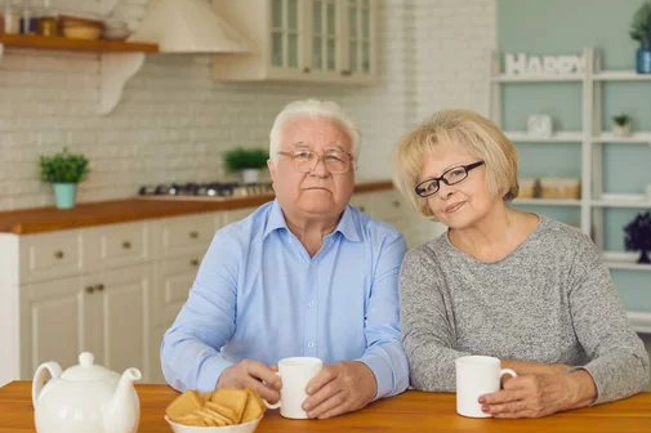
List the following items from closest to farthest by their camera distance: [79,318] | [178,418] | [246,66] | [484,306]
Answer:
[178,418], [484,306], [79,318], [246,66]

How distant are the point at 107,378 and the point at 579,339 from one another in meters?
1.09

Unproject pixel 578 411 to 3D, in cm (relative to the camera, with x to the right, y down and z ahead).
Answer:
(47, 37, 199)

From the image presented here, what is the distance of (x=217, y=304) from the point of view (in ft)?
7.94

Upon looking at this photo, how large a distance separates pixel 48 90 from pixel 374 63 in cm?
290

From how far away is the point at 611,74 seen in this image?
6.94 meters

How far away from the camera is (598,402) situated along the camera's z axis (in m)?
2.04

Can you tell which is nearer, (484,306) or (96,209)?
(484,306)

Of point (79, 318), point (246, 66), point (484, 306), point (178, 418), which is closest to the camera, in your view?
point (178, 418)

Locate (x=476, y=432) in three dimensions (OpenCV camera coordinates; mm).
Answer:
(261, 374, 1846)

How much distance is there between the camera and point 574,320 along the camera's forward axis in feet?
7.61

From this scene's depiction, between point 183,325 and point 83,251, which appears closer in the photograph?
point 183,325

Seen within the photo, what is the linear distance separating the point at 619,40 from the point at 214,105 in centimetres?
274

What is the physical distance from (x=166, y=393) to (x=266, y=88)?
17.2 feet

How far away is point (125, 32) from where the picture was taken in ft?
17.8

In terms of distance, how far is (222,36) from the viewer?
19.3ft

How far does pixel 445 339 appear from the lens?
7.52ft

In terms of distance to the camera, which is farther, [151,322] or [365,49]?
[365,49]

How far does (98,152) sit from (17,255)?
1.58 metres

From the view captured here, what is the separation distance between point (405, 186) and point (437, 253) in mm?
171

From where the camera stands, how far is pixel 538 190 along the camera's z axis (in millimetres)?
7221

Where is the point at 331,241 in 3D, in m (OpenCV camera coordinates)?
(0.02, 0.06, 2.51)

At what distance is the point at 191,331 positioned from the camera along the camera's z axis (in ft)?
7.70
